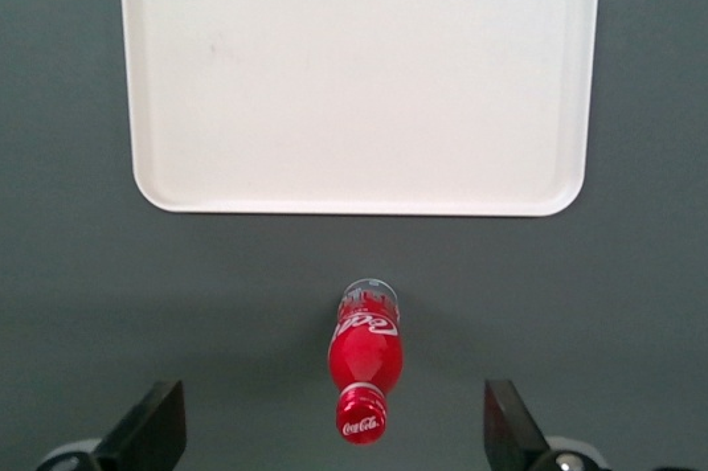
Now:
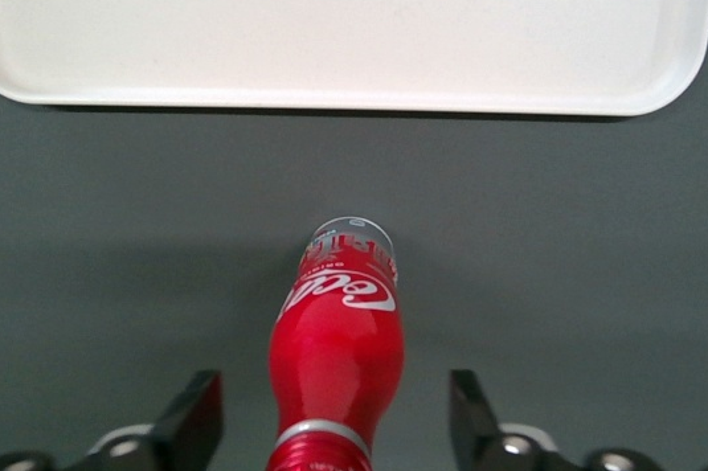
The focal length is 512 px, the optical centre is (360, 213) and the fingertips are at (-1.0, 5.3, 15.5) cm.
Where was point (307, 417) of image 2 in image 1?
[355, 381]
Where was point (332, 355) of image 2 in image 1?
[365, 355]
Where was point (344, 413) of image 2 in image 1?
[371, 381]
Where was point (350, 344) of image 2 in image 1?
[372, 350]
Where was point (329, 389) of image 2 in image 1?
[364, 369]
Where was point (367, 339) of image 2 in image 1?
[381, 347]
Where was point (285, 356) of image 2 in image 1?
[340, 357]
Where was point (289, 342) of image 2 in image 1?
[341, 350]
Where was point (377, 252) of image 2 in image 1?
[387, 302]
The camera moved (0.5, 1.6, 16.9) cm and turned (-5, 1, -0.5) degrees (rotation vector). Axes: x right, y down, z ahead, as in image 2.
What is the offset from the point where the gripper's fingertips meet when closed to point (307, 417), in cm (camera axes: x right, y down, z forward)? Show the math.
Same point in image 1: (355, 381)
Lens distortion: small
With the camera's turn undone = (355, 381) rotated by (5, -1, 0.5) degrees = (345, 333)
Shift in y = 333 - 417 = -84 px
Pixels from centre = 333 - 213 = 120 px
Depth = (focal length · move down - pixels from centre · move ahead) / shift = (512 · 1.6 - 120 · 16.9) / (-84) = (819.2 - 2028) / (-84) = -1208.8 / (-84) = 14.4 cm
Right of the camera = (x - centre x) · depth / focal length = (307 - 360) · 14.4 / 512 = -1.5 cm
Down from the camera = (y - centre y) · depth / focal length = (417 - 213) · 14.4 / 512 = 5.7 cm
From the fingertips = (right, down, depth) - fingertips = (-1.5, 5.7, 14.4) - (-1.0, 5.3, 15.5) = (-0.5, 0.4, -1.1) cm
If I closed now, would that point be between the fingertips? yes
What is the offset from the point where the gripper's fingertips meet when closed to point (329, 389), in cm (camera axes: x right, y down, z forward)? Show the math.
Same point in image 1: (364, 369)
Lens distortion: small
With the camera's turn undone = (364, 369) rotated by (5, -1, 0.5) degrees = (354, 321)
Shift in y = 321 - 389 = -68 px
Pixels from centre = 321 - 213 = 108 px
Depth = (focal length · move down - pixels from centre · move ahead) / shift = (512 · 1.6 - 108 · 16.9) / (-68) = (819.2 - 1825.2) / (-68) = -1006 / (-68) = 14.8 cm
Right of the camera = (x - centre x) · depth / focal length = (329 - 360) · 14.8 / 512 = -0.9 cm
Down from the camera = (y - centre y) · depth / focal length = (389 - 213) · 14.8 / 512 = 5.1 cm
From the fingertips = (right, down, depth) - fingertips = (-0.9, 5.1, 14.8) - (-1.0, 5.3, 15.5) = (0.1, -0.2, -0.7) cm
If I closed now, would that point be between the fingertips? yes
